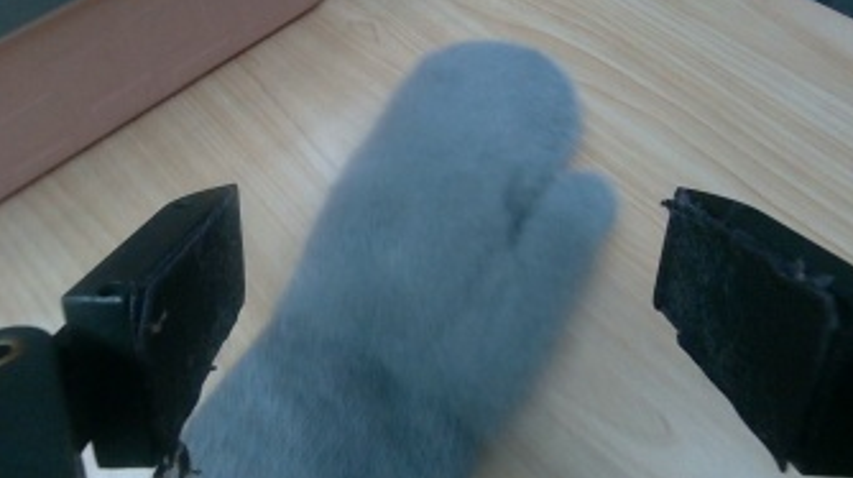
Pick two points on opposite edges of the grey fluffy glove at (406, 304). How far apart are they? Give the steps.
Real size: about 9.1 cm
Opposite edges: (308, 244), (530, 381)
Apparent size = sqrt((530 - 308)^2 + (381 - 244)^2) = 261 px
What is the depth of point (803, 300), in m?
0.065
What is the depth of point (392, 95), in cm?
27.0
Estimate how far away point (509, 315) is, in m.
0.188
